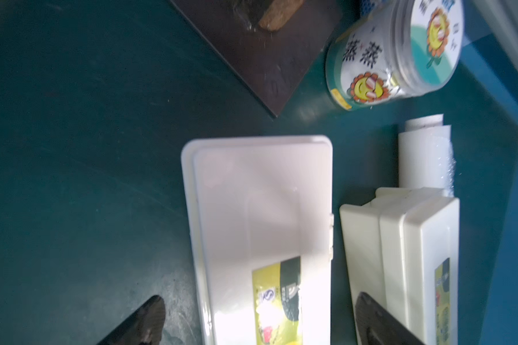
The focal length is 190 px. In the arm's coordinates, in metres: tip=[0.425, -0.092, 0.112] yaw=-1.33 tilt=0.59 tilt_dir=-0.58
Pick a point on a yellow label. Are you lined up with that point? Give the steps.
Yellow label: at (280, 303)
Where the gripper would land: (253, 288)
Gap right in the picture ≈ 0.017 m
Gap up in the picture ≈ -0.014 m
Picture right, in the arm's axes = (cos(yaw), sin(yaw)) = (cos(-1.33), sin(-1.33)) = (0.238, -0.971)
Picture up, in the arm's axes = (-sin(yaw), cos(yaw)) = (0.971, 0.238)
Move = gap right × picture right + gap up × picture up = 0.017 × (0.238, -0.971) + (-0.014) × (0.971, 0.238) = (-0.010, -0.020) m
New position = tip + move = (0.425, -0.092) + (-0.010, -0.020) = (0.415, -0.112) m
Length of the move = √((-0.010)² + (-0.020)²) = 0.022 m
Lined up (within 0.02 m)? 0.022 ≥ 0.02, so no
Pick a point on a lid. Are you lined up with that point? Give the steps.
Lid: at (436, 17)
Where the gripper would land: (253, 288)
Gap right in the picture ≈ 0.152 m
Gap up in the picture ≈ 0.167 m
Picture right, in the arm's axes = (cos(yaw), sin(yaw)) = (cos(-1.33), sin(-1.33)) = (0.238, -0.971)
Picture up, in the arm's axes = (-sin(yaw), cos(yaw)) = (0.971, 0.238)
Move = gap right × picture right + gap up × picture up = 0.152 × (0.238, -0.971) + 0.167 × (0.971, 0.238) = (0.198, -0.108) m
New position = tip + move = (0.425, -0.092) + (0.198, -0.108) = (0.623, -0.200) m
Length of the move = √(0.198² + (-0.108)²) = 0.226 m
Lined up (within 0.02 m)? 0.226 ≥ 0.02, so no
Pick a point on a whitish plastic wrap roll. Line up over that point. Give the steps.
Whitish plastic wrap roll: at (427, 161)
Where the gripper would land: (253, 288)
Gap right in the picture ≈ 0.250 m
Gap up in the picture ≈ 0.066 m
Picture right, in the arm's axes = (cos(yaw), sin(yaw)) = (cos(-1.33), sin(-1.33)) = (0.238, -0.971)
Picture up, in the arm's axes = (-sin(yaw), cos(yaw)) = (0.971, 0.238)
Move = gap right × picture right + gap up × picture up = 0.250 × (0.238, -0.971) + 0.066 × (0.971, 0.238) = (0.124, -0.227) m
New position = tip + move = (0.425, -0.092) + (0.124, -0.227) = (0.549, -0.319) m
Length of the move = √(0.124² + (-0.227)²) = 0.259 m
Already lined up (within 0.02 m)? 0.259 ≥ 0.02, so no
